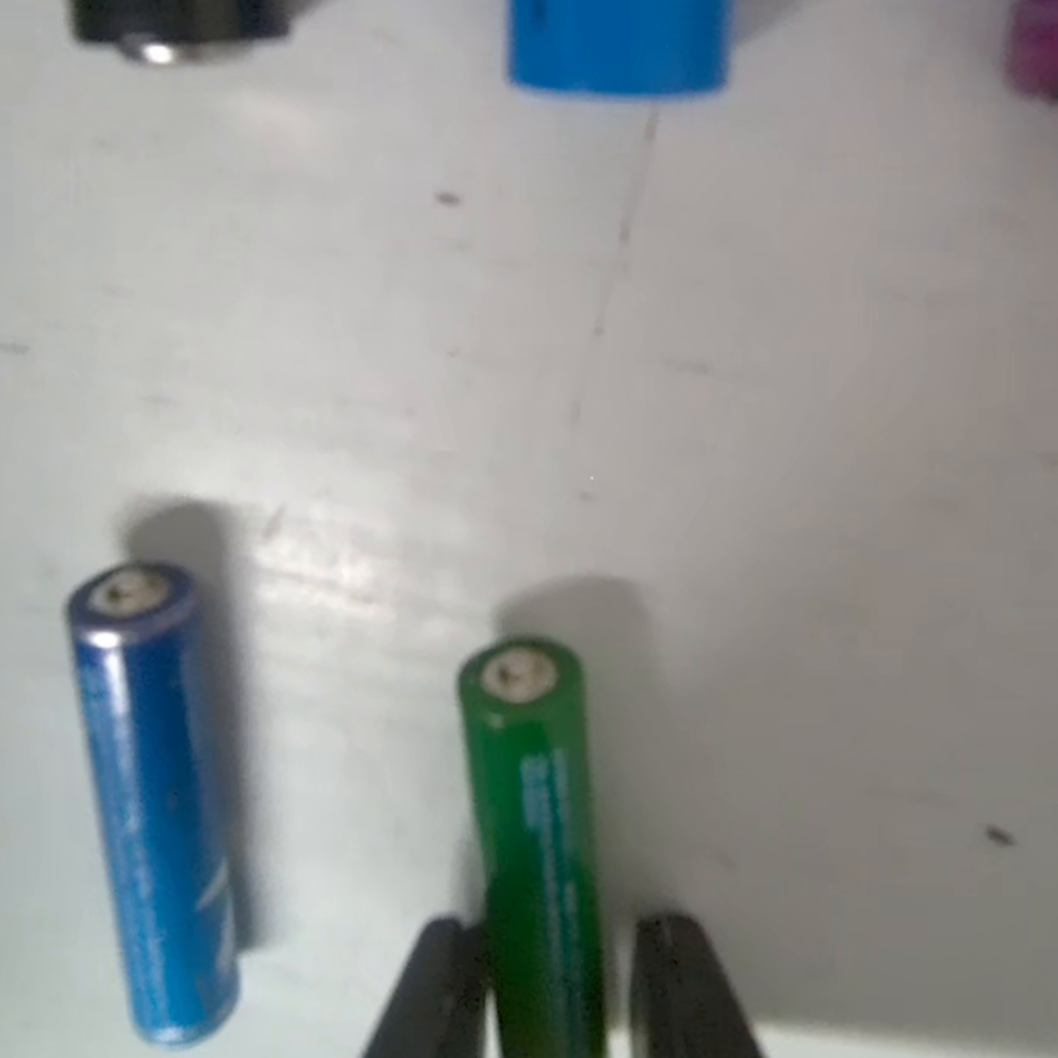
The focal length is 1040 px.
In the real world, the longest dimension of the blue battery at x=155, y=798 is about 1.7 inches.
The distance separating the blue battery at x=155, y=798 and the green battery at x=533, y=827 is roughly 1.3 inches.
